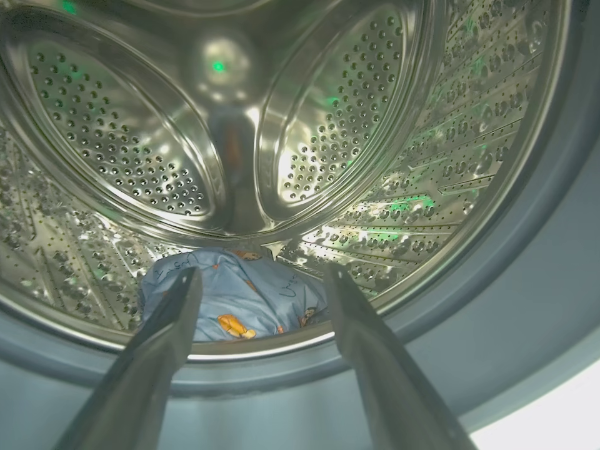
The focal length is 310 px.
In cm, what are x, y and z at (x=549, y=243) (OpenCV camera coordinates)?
(11.1, 0.8, 14.6)

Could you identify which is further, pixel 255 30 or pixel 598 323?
pixel 255 30

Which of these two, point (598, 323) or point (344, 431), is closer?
point (598, 323)

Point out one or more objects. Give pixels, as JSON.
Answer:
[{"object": "clothes", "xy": [241, 305]}]

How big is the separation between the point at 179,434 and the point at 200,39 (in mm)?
336

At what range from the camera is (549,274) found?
0.476ft

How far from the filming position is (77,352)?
0.537 ft

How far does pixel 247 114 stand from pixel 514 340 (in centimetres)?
32.1

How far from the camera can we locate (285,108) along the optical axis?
1.226ft

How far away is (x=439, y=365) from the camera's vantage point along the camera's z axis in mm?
174

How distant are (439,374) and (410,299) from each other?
4.7 cm

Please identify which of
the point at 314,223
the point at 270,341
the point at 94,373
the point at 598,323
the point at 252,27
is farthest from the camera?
the point at 314,223

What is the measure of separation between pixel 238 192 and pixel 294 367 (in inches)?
10.23

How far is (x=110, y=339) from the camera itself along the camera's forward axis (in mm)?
180

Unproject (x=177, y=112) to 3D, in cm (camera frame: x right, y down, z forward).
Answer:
(-14.2, -13.0, 34.4)

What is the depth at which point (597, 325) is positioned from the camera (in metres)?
0.128

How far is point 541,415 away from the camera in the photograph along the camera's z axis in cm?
17.1

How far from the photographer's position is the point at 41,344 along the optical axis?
0.494 feet
